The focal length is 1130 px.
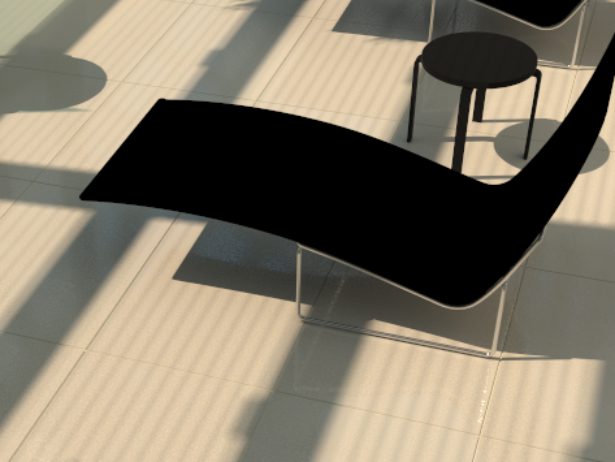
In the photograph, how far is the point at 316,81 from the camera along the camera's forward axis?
667cm

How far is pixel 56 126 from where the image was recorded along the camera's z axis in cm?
621

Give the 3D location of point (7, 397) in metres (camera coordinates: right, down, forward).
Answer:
(-1.20, 0.66, 4.41)

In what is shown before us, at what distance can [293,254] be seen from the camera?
17.2 ft

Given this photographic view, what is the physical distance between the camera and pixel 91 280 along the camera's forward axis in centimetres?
506

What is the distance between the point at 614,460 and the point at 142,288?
83.2 inches

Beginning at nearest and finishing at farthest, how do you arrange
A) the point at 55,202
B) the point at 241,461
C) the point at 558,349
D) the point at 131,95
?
the point at 241,461, the point at 558,349, the point at 55,202, the point at 131,95

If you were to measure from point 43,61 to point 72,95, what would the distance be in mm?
490

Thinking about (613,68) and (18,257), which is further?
(18,257)

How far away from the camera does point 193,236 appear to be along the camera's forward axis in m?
5.36

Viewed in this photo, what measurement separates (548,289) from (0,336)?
2.38 m

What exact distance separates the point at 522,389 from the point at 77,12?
426 centimetres

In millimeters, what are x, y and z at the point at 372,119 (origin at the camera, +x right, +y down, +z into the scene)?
(342, -592, 6311)

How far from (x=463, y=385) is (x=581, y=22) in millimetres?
2876

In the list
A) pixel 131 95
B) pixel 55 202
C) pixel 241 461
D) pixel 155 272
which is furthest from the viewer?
pixel 131 95

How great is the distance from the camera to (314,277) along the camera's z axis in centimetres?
511

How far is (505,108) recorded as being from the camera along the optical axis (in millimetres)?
6416

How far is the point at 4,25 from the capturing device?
7.28 metres

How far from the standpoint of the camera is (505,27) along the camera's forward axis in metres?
7.26

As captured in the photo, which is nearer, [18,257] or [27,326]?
[27,326]

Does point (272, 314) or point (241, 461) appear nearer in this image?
point (241, 461)

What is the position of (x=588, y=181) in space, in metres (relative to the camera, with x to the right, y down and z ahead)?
(1.37, -0.23, 5.81)

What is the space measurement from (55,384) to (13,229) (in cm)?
117
